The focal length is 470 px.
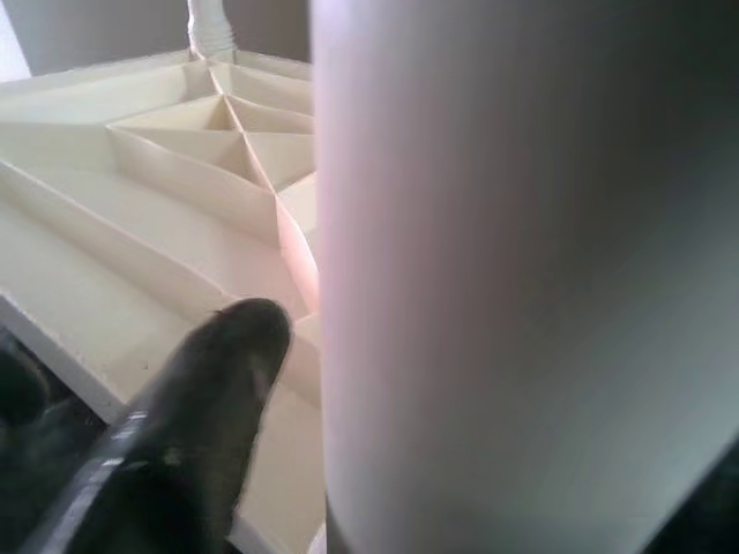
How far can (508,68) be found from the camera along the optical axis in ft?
0.13

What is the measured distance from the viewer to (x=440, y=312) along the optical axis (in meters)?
0.05

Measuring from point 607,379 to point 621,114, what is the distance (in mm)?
29

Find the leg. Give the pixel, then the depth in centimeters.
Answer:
[520,278], 4.8 centimeters

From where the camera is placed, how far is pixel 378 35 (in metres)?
0.04

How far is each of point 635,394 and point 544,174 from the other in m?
0.03

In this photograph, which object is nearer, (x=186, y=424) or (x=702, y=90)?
(x=702, y=90)

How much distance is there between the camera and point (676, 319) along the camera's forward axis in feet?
0.16

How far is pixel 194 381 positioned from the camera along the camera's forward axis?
0.07 metres

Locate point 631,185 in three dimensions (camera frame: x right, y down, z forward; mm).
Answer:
(24, -8, 42)

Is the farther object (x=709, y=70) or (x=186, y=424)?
(x=186, y=424)

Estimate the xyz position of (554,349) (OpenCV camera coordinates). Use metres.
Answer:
(0.020, 0.009, 0.051)

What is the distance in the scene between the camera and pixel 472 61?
0.04m

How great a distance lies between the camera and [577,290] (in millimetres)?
47

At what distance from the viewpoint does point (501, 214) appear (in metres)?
0.05
